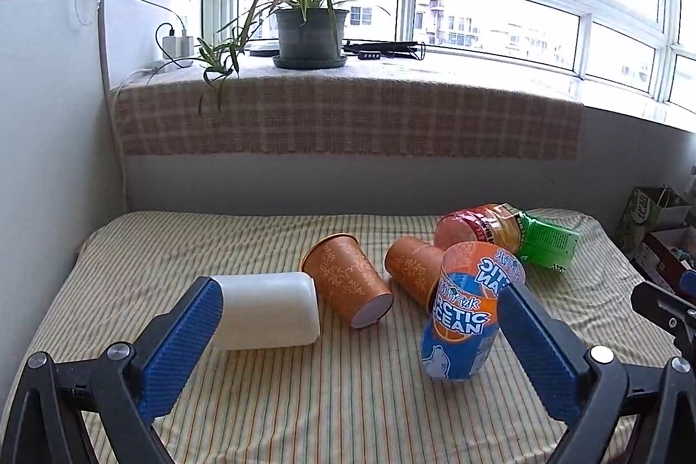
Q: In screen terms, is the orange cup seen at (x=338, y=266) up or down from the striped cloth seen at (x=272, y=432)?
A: up
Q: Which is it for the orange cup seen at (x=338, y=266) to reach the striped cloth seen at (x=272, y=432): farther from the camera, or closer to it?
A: closer
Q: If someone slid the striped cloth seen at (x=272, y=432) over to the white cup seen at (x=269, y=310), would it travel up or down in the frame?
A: up
